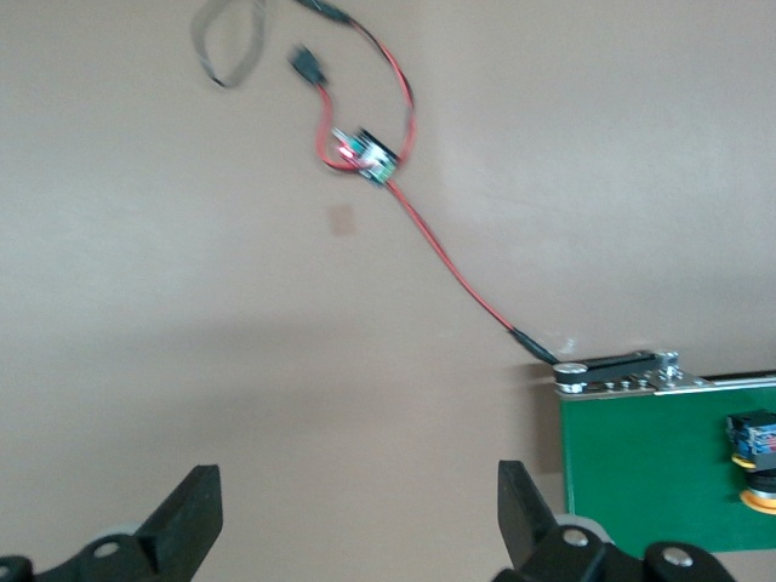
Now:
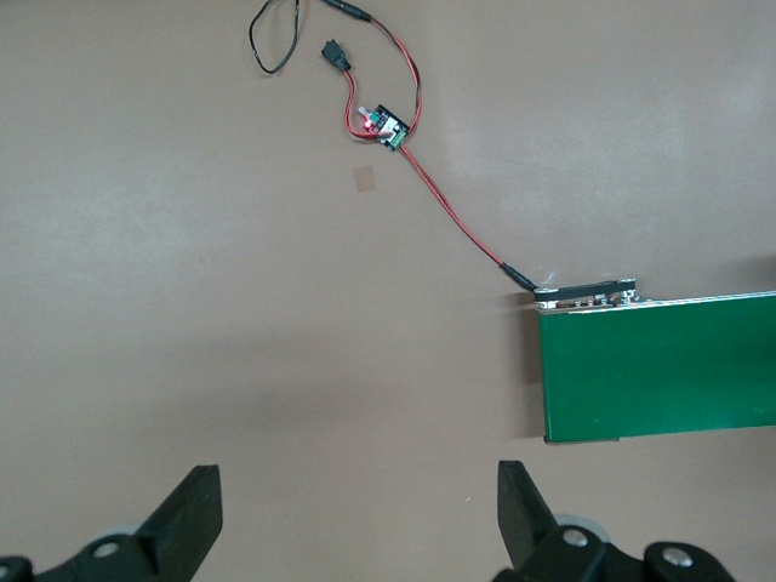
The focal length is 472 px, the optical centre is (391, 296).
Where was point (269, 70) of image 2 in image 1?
[223, 83]
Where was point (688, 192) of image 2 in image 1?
[738, 244]
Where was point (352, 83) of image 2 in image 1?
[327, 101]
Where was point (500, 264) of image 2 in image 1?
[509, 329]
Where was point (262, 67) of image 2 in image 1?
[214, 78]
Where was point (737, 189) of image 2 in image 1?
out of view
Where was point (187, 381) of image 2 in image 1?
[114, 467]
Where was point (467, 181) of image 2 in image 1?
[469, 225]
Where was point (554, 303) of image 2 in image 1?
[581, 386]
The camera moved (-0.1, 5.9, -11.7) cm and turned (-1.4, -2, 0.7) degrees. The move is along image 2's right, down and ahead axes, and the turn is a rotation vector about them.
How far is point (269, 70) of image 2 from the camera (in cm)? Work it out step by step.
In image 1: (223, 83)
Lens distortion: small
With the camera's turn undone = (223, 83) rotated by (1.4, 2, -0.7) degrees = (237, 74)
Shift in x = 237 − 269 = -32 px
Pixels from centre = 237 − 391 = -154 px
Depth = (focal length × move right − pixels from centre × move ahead) ÷ shift = (472 × (-0.1) − (-154) × (-11.7)) ÷ (-32) = (-47.2 − 1801.8) ÷ (-32) = -1849 ÷ (-32) = 57.8 cm
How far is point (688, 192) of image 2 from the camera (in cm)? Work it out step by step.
In image 1: (738, 244)
Lens distortion: small
With the camera's turn undone = (738, 244) rotated by (1.4, 2, -0.7) degrees = (764, 226)
Shift in x = 764 − 688 = 76 px
Pixels from centre = 764 − 391 = 373 px
Depth = (focal length × move right − pixels from centre × move ahead) ÷ shift = (472 × (-0.1) − 373 × (-11.7)) ÷ 76 = (-47.2 − (-4364.1)) ÷ 76 = 4316.9 ÷ 76 = 56.8 cm
